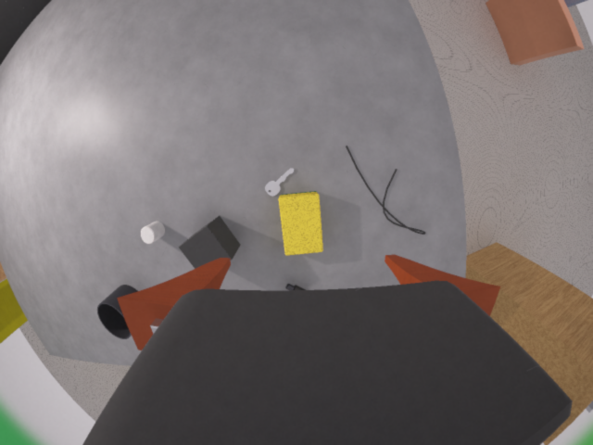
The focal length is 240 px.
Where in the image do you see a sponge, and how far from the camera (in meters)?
[301,222], 0.353 meters

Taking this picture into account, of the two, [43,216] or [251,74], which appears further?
[43,216]

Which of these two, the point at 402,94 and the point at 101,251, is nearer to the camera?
the point at 402,94

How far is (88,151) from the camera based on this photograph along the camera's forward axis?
34.2 centimetres

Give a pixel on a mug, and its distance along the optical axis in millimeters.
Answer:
(112, 315), 395 millimeters

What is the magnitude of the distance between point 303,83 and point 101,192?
1.403 ft

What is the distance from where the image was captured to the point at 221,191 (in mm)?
370

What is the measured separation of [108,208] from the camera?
373 millimetres

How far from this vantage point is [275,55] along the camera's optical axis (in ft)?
1.028

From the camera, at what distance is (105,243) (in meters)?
0.393

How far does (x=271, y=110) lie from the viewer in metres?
0.338

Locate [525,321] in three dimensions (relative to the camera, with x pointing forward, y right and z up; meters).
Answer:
(0.678, 1.057, -0.455)

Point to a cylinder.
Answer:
[152,232]

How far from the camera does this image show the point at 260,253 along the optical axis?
0.399m

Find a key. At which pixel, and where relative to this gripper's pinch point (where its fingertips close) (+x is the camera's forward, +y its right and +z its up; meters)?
(275, 184), offset (0.212, -0.040, 0.083)

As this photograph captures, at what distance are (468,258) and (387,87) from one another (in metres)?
1.389

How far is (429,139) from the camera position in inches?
13.75

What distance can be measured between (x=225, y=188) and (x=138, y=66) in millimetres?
296

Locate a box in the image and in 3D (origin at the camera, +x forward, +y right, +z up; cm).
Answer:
(210, 244), at (32.8, -12.3, -3.1)

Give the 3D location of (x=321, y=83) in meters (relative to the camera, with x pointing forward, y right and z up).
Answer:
(0.327, 0.038, 0.214)

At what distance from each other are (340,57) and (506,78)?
165.0 centimetres
